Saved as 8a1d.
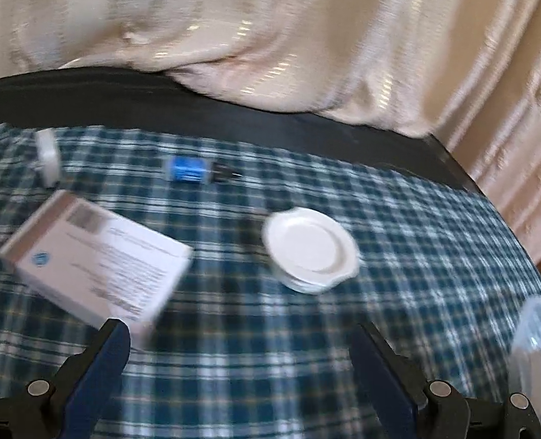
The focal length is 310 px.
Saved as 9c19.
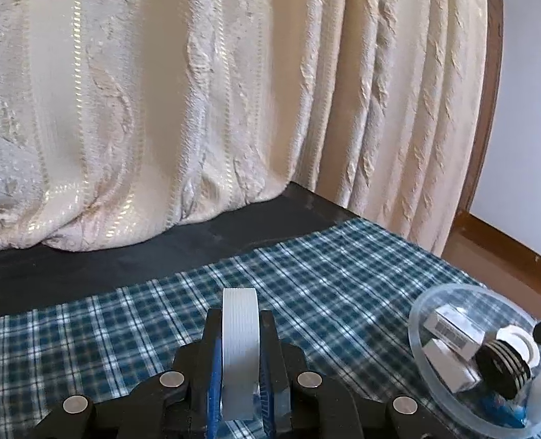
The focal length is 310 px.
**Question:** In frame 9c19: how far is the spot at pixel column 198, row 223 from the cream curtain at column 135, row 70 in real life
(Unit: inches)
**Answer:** 9.9

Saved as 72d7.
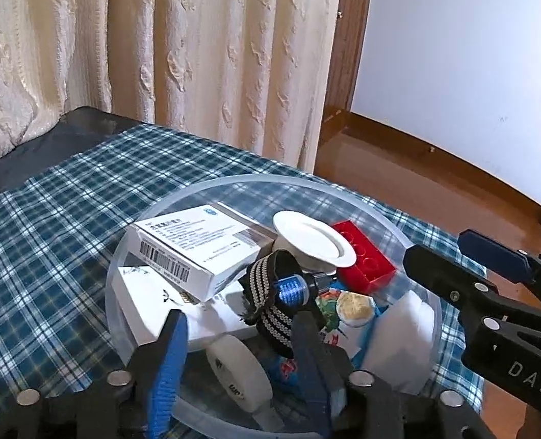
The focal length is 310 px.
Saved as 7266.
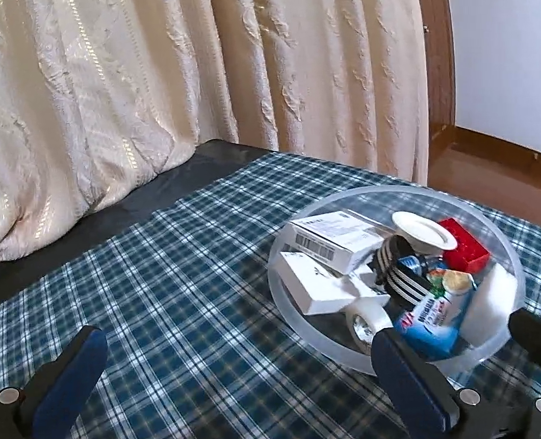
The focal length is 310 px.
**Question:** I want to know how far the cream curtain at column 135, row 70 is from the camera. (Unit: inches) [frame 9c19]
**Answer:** 14.4

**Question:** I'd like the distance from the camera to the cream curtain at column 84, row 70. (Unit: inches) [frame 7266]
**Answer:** 15.7

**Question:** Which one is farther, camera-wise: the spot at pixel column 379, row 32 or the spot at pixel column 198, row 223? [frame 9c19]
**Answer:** spot at pixel column 379, row 32

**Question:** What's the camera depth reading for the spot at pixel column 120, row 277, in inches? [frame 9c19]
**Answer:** 13.5

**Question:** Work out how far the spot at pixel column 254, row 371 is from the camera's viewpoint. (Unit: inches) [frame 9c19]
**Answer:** 3.8

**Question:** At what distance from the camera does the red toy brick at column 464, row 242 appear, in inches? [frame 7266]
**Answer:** 10.0

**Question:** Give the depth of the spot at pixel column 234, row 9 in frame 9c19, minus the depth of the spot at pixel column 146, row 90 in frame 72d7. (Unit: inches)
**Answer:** -3.5

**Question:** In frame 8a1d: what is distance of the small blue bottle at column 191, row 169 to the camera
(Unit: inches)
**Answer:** 9.0

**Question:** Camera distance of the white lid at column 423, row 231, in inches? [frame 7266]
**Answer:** 9.6

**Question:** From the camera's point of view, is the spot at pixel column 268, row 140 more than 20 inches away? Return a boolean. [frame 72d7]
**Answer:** true

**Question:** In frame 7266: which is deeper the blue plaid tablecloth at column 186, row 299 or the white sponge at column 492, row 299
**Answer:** blue plaid tablecloth

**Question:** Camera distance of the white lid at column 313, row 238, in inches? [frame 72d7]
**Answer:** 8.3

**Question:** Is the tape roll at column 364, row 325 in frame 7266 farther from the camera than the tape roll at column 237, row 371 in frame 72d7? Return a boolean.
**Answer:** true

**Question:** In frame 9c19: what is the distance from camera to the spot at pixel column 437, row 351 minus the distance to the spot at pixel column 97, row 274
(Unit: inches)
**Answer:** -4.3

